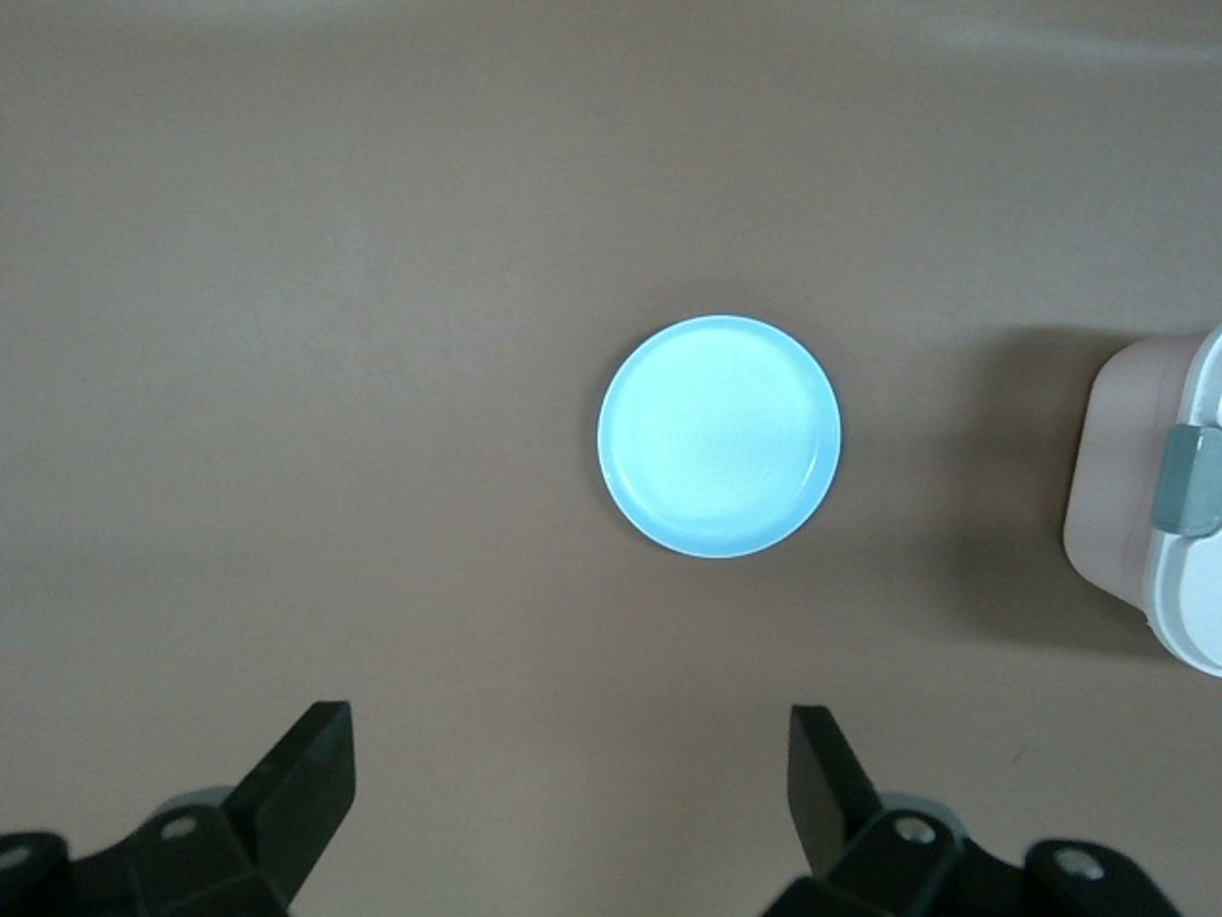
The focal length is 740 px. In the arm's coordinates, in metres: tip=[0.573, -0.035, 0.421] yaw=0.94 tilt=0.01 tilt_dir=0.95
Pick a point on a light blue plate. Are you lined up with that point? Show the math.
Light blue plate: at (718, 421)
Going straight down, the gripper lands at: (600, 498)
Offset right in the image ≈ 0.094 m
Offset up in the image ≈ 0.060 m
Image right, in the arm's axes = (cos(yaw), sin(yaw)) = (cos(0.94), sin(0.94)) = (0.590, 0.808)
Image up, in the arm's axes = (-sin(yaw), cos(yaw)) = (-0.808, 0.590)
Move = offset right × image right + offset up × image up = 0.094 × (0.590, 0.808) + 0.060 × (-0.808, 0.590) = (0.007, 0.111) m
New position = tip + move = (0.573, -0.035) + (0.007, 0.111) = (0.580, 0.076) m
Distance to move = √(0.007² + 0.111²) = 0.111 m
Lined up (within 0.02 m)? 0.111 ≥ 0.02, so no
